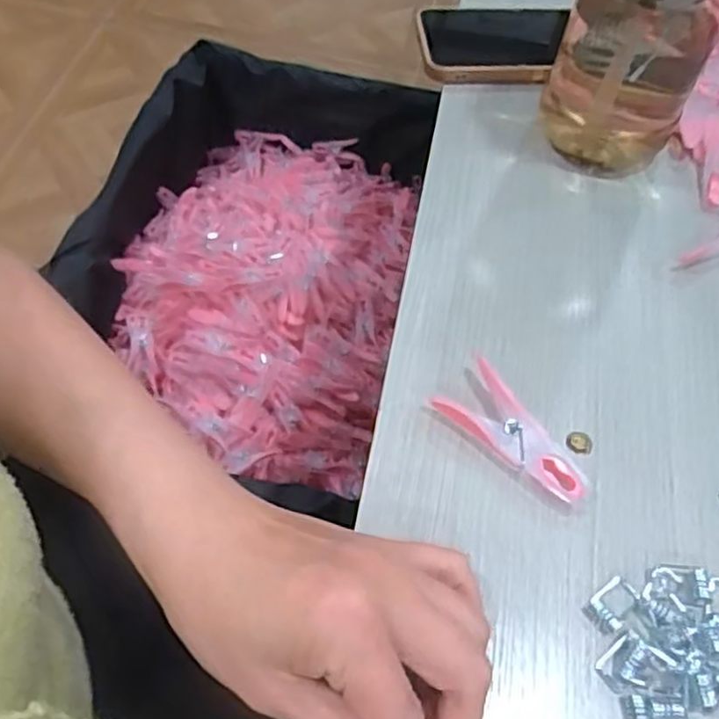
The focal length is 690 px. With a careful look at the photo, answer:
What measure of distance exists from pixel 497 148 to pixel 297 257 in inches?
15.82

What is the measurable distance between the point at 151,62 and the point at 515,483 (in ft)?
5.090

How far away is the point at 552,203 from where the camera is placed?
422mm

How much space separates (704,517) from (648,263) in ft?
0.494

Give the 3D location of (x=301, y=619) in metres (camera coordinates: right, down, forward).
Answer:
(-0.018, 0.082, 0.218)

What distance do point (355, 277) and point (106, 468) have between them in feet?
1.948

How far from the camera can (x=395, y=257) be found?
93.4 centimetres

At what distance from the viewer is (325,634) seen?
0.703ft

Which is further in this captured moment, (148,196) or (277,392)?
(148,196)

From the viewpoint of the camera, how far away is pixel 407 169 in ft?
3.550

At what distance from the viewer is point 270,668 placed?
0.741ft

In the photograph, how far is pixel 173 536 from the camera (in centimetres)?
25.1

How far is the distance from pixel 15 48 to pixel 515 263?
1.743 meters

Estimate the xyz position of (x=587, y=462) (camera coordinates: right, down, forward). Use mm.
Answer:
(106, 48, 321)

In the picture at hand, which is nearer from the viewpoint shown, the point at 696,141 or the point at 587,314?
the point at 587,314

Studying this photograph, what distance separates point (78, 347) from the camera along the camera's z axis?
1.045ft

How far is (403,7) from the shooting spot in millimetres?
1851

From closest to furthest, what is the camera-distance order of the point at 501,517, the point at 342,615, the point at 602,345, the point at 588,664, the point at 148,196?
the point at 342,615
the point at 588,664
the point at 501,517
the point at 602,345
the point at 148,196

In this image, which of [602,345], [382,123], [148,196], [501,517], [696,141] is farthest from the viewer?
[382,123]

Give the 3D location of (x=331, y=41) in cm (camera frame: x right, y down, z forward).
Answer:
(-7.0, -80.3, 175.9)

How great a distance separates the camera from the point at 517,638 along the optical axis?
278 mm

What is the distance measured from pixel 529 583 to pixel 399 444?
0.269 feet

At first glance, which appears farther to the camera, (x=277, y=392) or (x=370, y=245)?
(x=370, y=245)
